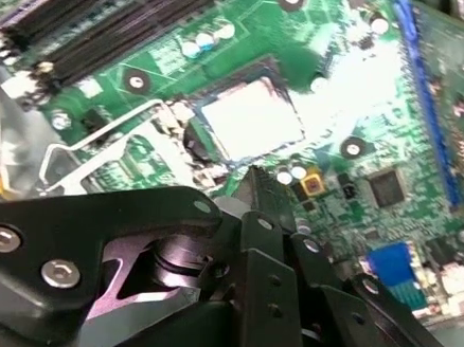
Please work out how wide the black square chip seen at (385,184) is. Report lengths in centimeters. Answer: 1.4 cm.
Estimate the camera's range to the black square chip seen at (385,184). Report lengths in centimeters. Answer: 21.2 cm.
